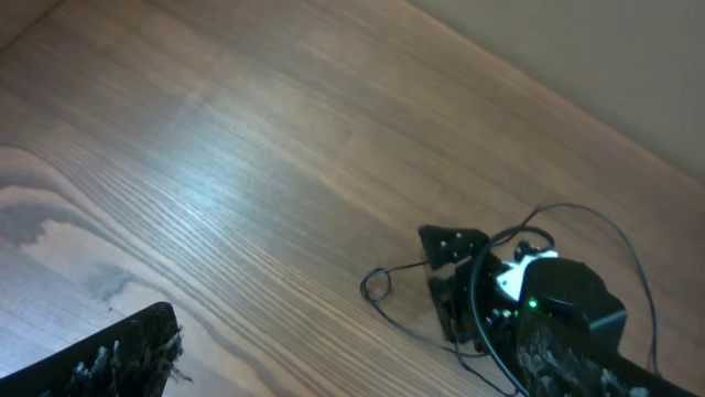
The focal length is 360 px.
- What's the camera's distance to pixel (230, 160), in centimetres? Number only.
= 50.0
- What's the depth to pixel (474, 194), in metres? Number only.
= 0.550
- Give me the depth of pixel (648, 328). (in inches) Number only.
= 21.2
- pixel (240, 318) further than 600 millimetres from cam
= No
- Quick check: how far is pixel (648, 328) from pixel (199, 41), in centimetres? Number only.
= 81.3
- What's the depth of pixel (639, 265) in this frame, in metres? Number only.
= 0.566
